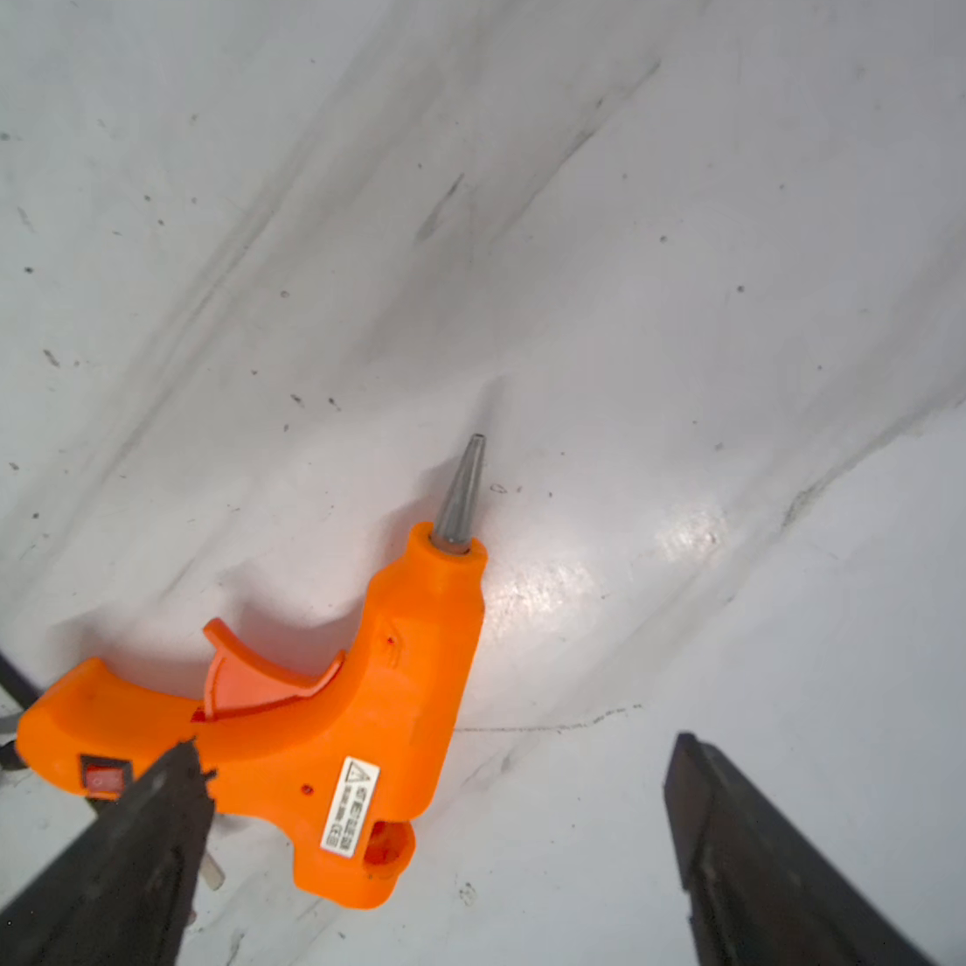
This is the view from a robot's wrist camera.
**How much farther forward along the approach axis is the orange hot melt glue gun @ (336, 714) than the fingertips?**
3.2cm

**sideways move needed to align with the orange hot melt glue gun @ (336, 714)?**
Left by 2.6cm

